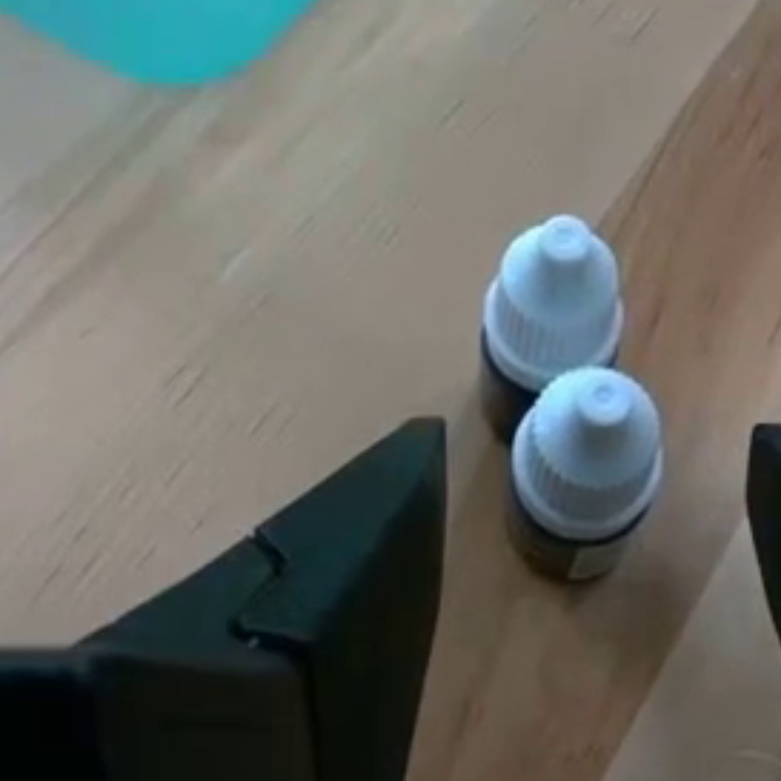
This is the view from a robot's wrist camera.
<question>The white cap @ <590, 433> width? Reply in plain English.</question>
<answer>About 0.017 m across.</answer>
<question>The white cap @ <590, 433> is how far from the camera? Reply in plain English.</question>
<answer>The depth is 0.099 m.</answer>
